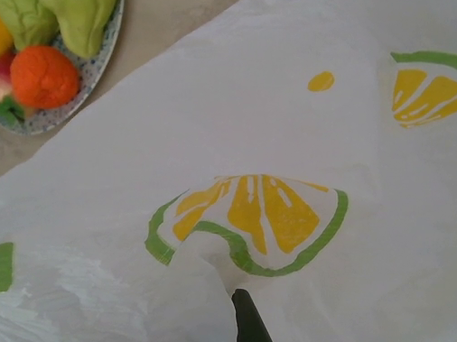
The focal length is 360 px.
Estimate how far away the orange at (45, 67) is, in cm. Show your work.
Actual span ≈ 6.0 cm
Opposite edges: (45, 46), (45, 107)
Span in pixels = 107 - 46 = 61 px
Depth = focal length × actual span / span in pixels = 360 × 6.0 / 61 = 35.4 cm
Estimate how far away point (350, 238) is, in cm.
23.1
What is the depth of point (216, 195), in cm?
25.9
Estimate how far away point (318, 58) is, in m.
0.26
